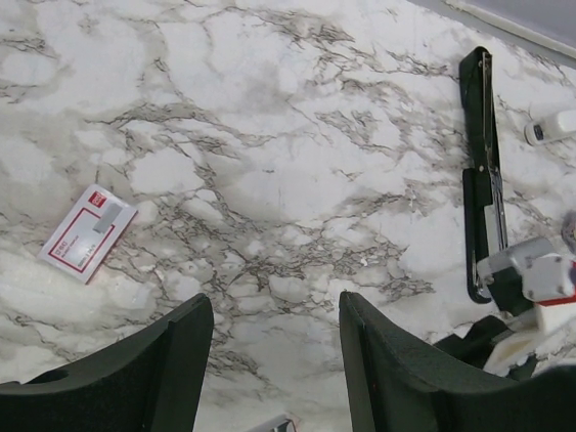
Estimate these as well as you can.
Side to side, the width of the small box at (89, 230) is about 3.8 centimetres.
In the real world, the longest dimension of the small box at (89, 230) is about 6.6 centimetres.
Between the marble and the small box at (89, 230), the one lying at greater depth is the marble.
